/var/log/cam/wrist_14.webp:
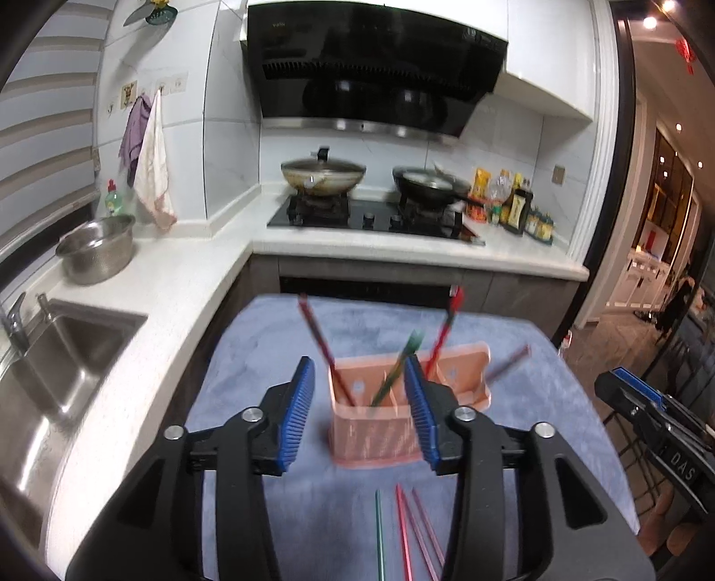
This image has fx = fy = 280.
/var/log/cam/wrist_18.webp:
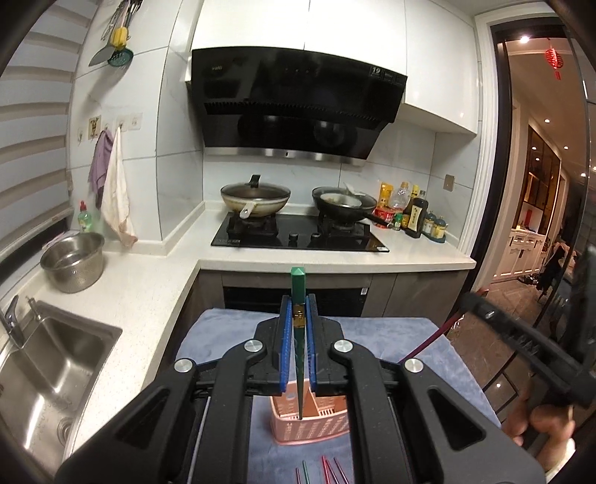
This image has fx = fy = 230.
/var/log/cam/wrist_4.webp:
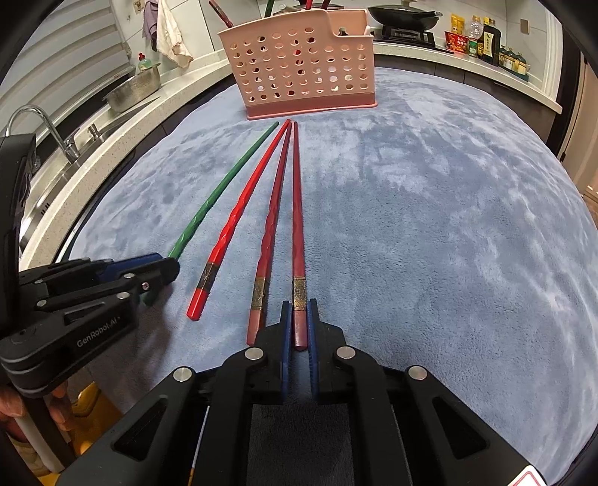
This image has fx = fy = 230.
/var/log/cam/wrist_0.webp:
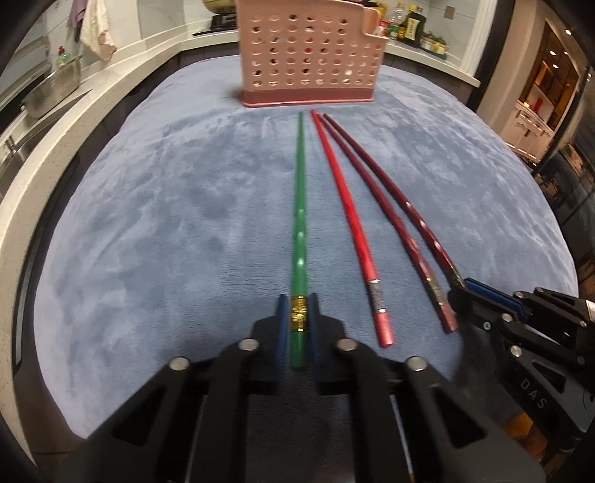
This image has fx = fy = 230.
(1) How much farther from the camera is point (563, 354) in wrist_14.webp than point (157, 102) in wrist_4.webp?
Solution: 0.910 m.
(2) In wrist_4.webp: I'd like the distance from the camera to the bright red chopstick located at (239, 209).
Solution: 0.172 m.
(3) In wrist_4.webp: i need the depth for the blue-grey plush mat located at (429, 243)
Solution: 0.129 m.
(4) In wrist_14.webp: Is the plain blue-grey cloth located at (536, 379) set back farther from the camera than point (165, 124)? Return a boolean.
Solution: False
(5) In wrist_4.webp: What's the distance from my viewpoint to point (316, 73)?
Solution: 0.222 m.
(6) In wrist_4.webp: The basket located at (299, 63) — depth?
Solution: 0.211 m.
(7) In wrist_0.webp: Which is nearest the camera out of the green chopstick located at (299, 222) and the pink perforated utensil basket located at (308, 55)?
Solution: The green chopstick.
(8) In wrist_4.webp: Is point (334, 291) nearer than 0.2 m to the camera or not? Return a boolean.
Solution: True
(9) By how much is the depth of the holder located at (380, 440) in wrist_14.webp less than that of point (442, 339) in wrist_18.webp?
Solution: 0.267 m.
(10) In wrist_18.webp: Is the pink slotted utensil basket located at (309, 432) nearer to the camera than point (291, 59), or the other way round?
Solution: The pink slotted utensil basket located at (309, 432).
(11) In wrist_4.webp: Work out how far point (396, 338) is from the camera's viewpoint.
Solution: 0.104 m.
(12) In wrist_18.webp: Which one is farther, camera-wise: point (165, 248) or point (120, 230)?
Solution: Point (165, 248).
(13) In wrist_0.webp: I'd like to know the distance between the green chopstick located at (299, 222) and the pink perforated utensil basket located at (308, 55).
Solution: 0.204 m.
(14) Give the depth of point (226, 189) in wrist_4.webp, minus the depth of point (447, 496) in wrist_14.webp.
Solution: -0.064 m.
